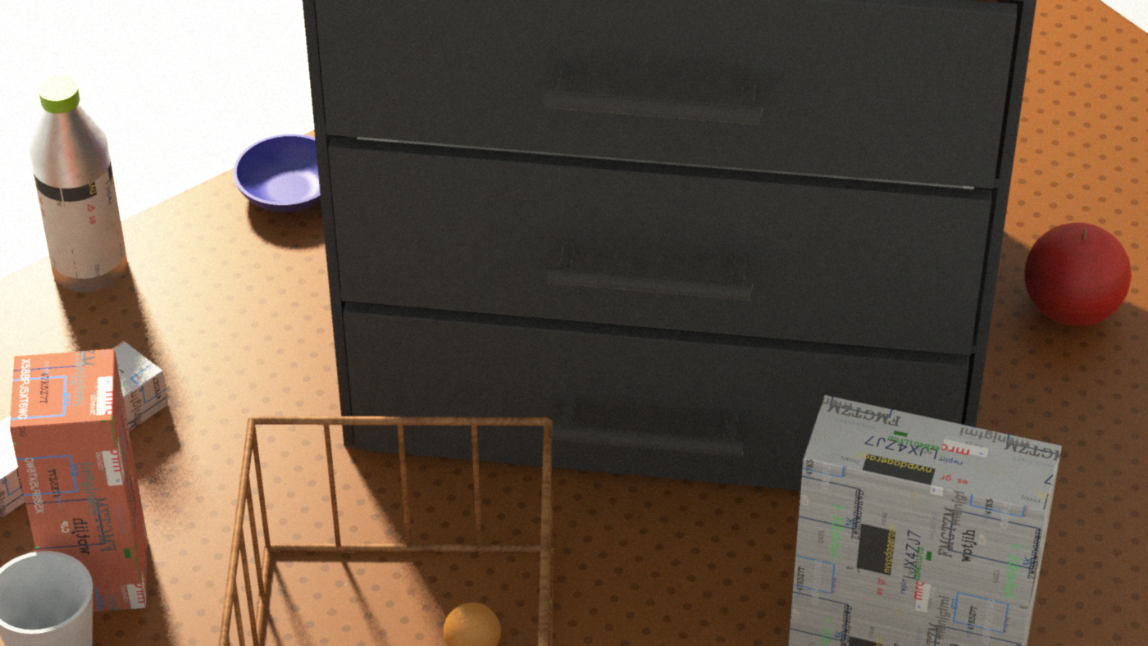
Roughly how far is the box at [81, 470] from the bowl at [280, 173] in the actual scene? I need it in cm. A rough figure will do. Say it as you would aloud.
forty-nine centimetres
What's the z-distance of the bowl at [280, 173] from the camera? I need it in cm. A rough figure will do. Say it as you would aloud.
two hundred twenty-nine centimetres
Please compare the box at [81, 470] and the point at [223, 167] and say which is nearer to the camera.
the box at [81, 470]
distance from camera to the ball at [471, 626]? I need it in cm. A rough figure will do. Say it as you would aloud.
one hundred ninety-one centimetres
